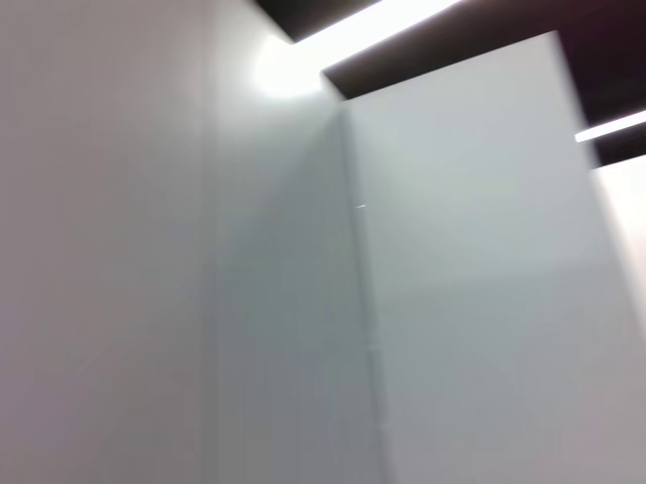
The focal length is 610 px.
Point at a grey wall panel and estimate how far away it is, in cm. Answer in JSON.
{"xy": [454, 304], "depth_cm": 97.3}
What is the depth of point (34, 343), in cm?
51.0
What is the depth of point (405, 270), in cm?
103.8
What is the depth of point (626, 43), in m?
2.507
